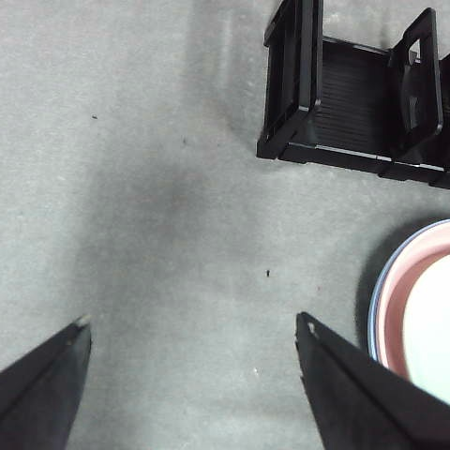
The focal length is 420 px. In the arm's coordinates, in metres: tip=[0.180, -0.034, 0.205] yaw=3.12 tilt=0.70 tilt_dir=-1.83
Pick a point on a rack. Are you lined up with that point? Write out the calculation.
Rack: at (376, 93)
Going straight down, the gripper lands at: (143, 350)
Error right in the image ≈ 0.198 m
Error up in the image ≈ 0.222 m
Image right, in the arm's axes = (cos(yaw), sin(yaw)) = (cos(3.12), sin(3.12)) = (-1.000, 0.022)
Image up, in the arm's axes = (-sin(yaw), cos(yaw)) = (-0.022, -1.000)
Move = error right × image right + error up × image up = 0.198 × (-1.000, 0.022) + 0.222 × (-0.022, -1.000) = (-0.203, -0.218) m
New position = tip + move = (0.180, -0.034) + (-0.203, -0.218) = (-0.023, -0.252) m
Distance to move = √((-0.203)² + (-0.218)²) = 0.298 m
Lined up (within 0.02 m)? 0.298 ≥ 0.02, so no
